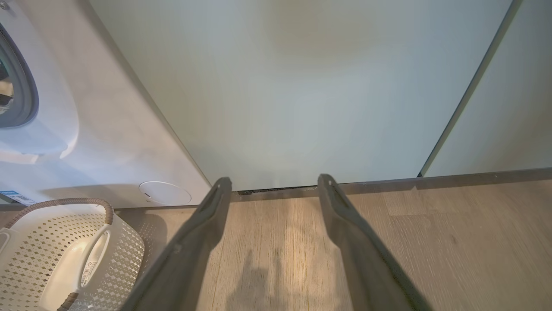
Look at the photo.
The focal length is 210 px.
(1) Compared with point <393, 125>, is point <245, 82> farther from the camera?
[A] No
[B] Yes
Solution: [A]
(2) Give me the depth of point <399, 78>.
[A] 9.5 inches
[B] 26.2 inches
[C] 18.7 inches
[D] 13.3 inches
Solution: [A]
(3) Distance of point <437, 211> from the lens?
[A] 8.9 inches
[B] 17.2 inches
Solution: [B]
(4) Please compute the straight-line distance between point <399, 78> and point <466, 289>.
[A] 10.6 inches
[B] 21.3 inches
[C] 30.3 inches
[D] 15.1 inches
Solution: [D]
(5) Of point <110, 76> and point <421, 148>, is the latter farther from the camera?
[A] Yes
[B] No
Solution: [A]
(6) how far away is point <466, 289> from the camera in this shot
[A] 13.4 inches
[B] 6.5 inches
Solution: [A]
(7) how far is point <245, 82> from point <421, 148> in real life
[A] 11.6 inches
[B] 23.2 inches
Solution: [A]
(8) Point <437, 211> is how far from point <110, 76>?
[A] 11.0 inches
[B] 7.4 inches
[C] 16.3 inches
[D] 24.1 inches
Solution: [D]
